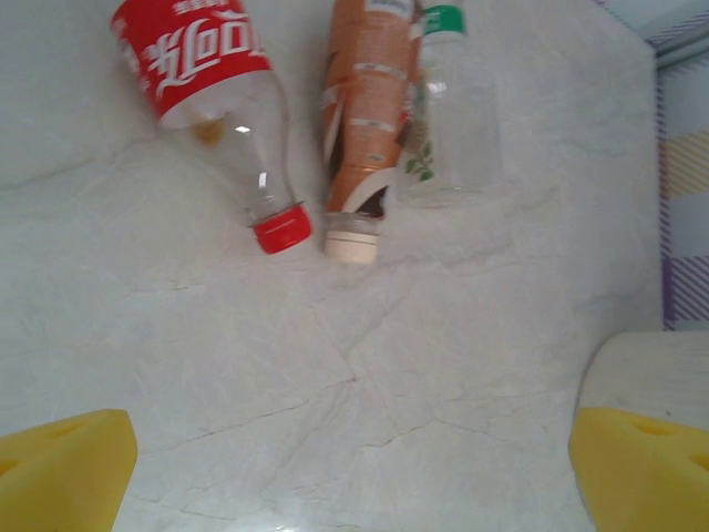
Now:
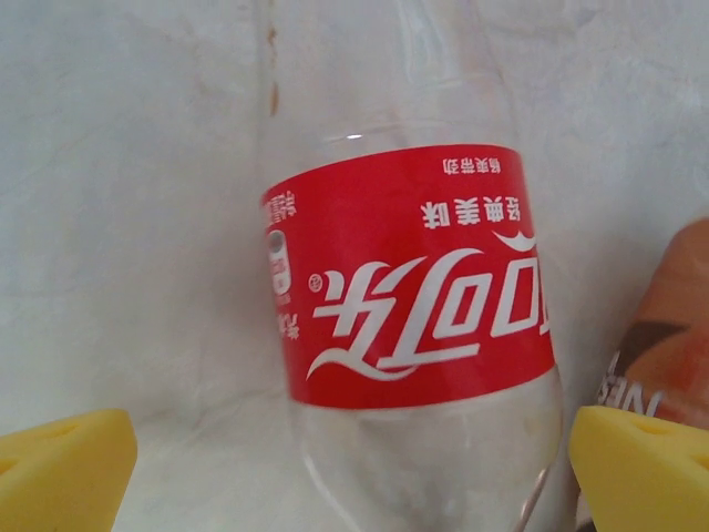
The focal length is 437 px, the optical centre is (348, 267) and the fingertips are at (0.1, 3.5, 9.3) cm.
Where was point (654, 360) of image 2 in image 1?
[332, 72]
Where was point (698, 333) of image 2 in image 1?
[342, 51]
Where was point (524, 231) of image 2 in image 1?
[233, 9]
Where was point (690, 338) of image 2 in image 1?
[340, 54]
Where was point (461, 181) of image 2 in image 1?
out of view
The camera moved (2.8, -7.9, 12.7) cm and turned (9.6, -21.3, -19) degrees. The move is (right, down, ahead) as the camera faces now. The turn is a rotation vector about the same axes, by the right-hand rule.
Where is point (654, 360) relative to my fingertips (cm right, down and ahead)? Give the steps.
Same point in image 1: (332, 72)
Lens distortion: small
Corrected for the turn = (332, 72) rotated by (-9.6, 21.3, 19) degrees = (549, 175)
Disparity in y = 175 − 360 = -185 px
Pixels from centre = 175 − 267 = -92 px
Depth = (focal length × move down − pixels from centre × move ahead) / disparity = (437 × (-7.9) − (-92) × 12.7) / (-185) = (-3452.3 − (-1168.4)) / (-185) = -2283.9 / (-185) = 12.3 cm
Right of the camera = (x − centre x) × depth / focal length = (654 − 348) × 12.3 / 437 = 8.6 cm
Down from the camera = (y − centre y) × depth / focal length = (360 − 267) × 12.3 / 437 = 2.6 cm
Offset = (right, down, depth) − fingertips = (8.6, 2.6, 12.3) − (0.1, 3.5, 9.3) = (8.5, -0.9, 3.0) cm
Is that point where the fingertips would close? no
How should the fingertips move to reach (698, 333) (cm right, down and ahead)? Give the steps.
Same point in image 1: (342, 51)
Lens distortion: small
Corrected for the turn = (342, 51) rotated by (-9.6, 21.3, 19) degrees = (567, 157)
Disparity in y = 157 − 333 = -176 px
Pixels from centre = 157 − 267 = -110 px
Depth = (focal length × move down − pixels from centre × move ahead) / disparity = (437 × (-7.9) − (-110) × 12.7) / (-176) = (-3452.3 − (-1397)) / (-176) = -2055.3 / (-176) = 11.7 cm
Right of the camera = (x − centre x) × depth / focal length = (698 − 348) × 11.7 / 437 = 9.4 cm
Down from the camera = (y − centre y) × depth / focal length = (333 − 267) × 11.7 / 437 = 1.8 cm
Offset = (right, down, depth) − fingertips = (9.4, 1.8, 11.7) − (0.1, 3.5, 9.3) = (9.3, -1.7, 2.4) cm
Is that point where the fingertips would close? no
